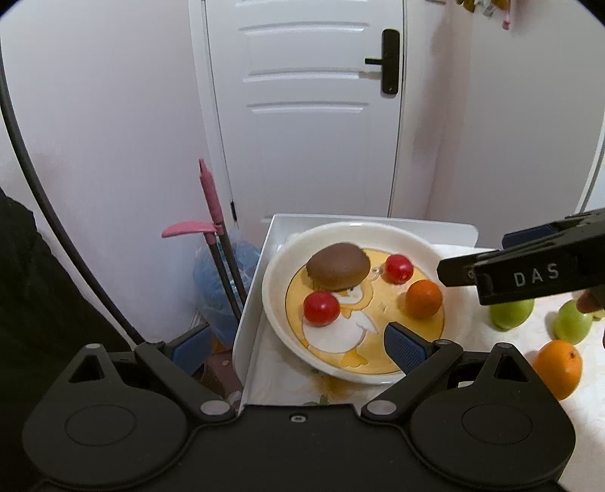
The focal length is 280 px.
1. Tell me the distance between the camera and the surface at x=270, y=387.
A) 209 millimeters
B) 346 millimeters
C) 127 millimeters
A) 209 millimeters
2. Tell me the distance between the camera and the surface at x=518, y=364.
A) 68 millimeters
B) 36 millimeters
A) 68 millimeters
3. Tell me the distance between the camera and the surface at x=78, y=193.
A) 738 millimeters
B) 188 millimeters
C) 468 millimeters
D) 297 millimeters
C) 468 millimeters
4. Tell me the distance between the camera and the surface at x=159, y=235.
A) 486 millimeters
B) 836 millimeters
B) 836 millimeters
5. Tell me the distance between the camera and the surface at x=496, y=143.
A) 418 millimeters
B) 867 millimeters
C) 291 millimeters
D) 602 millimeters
D) 602 millimeters
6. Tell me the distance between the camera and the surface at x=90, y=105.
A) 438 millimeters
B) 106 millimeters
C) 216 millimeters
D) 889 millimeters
A) 438 millimeters
